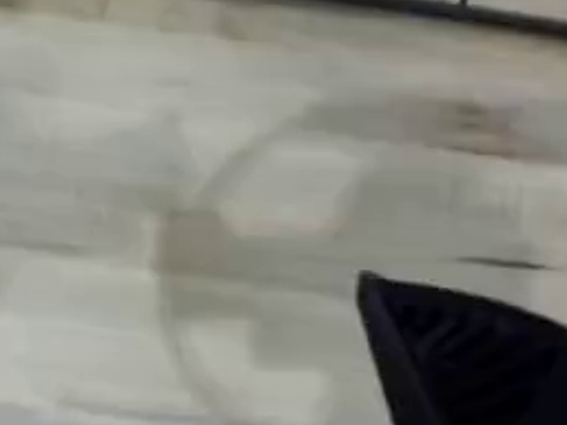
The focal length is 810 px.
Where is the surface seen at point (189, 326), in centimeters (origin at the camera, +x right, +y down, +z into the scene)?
(-5.5, 6.6, 46.7)

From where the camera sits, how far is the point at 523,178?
475mm

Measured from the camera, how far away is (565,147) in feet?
1.559

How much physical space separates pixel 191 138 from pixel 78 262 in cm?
9.8

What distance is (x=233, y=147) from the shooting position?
18.27 inches

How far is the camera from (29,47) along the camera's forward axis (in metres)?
0.454

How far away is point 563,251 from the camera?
1.568 ft

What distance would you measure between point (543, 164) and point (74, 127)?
0.866ft

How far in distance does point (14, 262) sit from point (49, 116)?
0.290 feet

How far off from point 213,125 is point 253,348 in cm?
13.1

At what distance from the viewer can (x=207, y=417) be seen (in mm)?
471

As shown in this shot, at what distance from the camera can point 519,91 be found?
18.60 inches

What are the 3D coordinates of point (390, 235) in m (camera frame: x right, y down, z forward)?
(0.059, 0.013, 0.472)

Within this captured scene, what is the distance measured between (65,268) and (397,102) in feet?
0.694

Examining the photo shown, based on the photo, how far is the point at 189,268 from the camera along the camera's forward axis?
466 millimetres

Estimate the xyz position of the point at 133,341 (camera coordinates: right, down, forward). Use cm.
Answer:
(-8.8, 7.6, 46.6)

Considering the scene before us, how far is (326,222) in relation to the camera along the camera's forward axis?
469 millimetres

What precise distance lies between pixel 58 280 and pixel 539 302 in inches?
10.75
